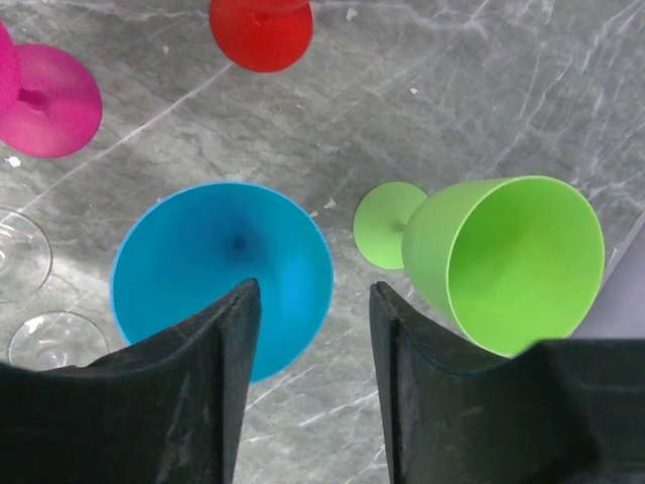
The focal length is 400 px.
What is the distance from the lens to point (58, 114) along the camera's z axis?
0.887 ft

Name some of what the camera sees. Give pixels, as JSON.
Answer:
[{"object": "blue glass", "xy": [222, 272]}, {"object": "green glass", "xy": [504, 257]}]

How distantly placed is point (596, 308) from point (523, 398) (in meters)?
0.468

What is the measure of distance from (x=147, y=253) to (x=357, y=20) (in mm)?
243

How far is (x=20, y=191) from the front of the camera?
276mm

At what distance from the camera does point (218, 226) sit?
236mm

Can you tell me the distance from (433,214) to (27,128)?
27.6cm

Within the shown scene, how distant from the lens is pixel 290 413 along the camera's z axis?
1.133 ft

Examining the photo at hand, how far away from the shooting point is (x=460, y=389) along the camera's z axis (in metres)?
0.053

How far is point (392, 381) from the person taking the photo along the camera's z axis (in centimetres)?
10.0

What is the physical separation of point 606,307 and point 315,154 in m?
0.350

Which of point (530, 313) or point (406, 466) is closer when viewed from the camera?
point (406, 466)

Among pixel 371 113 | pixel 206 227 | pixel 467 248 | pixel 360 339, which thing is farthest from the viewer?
pixel 360 339

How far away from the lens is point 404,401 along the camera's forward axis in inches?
3.43

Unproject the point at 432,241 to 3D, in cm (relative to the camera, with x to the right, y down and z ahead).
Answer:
(4.9, 0.1, 18.7)

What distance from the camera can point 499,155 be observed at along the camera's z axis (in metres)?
0.347

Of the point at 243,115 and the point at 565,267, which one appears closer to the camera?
the point at 565,267

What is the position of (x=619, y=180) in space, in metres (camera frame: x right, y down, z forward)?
(0.279, -0.056, 0.377)
